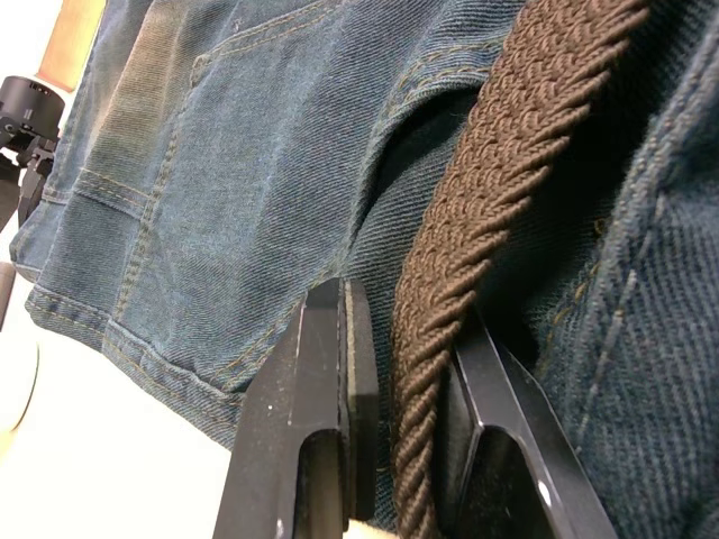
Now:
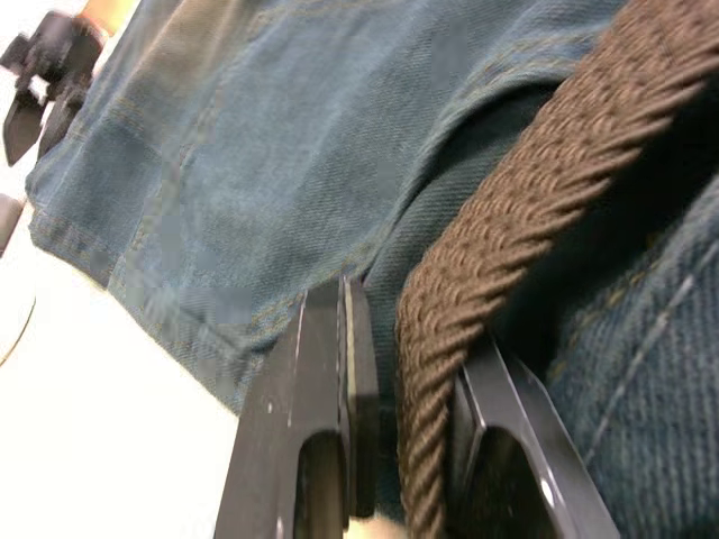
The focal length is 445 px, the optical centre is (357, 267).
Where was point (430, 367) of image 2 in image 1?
moved
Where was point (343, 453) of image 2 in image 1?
on the gripper
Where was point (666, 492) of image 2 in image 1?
on the gripper
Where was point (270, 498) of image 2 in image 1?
on the gripper
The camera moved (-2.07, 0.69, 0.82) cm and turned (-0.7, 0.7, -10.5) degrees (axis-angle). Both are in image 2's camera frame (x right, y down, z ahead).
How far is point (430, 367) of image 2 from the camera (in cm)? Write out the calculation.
Same point in image 1: it moved, so can't triangulate
Depth by eye ≈ 6.5 cm
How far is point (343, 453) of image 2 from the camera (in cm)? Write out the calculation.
Same point in image 1: it moves with the camera, so can't triangulate
Depth by eye ≈ 5.8 cm
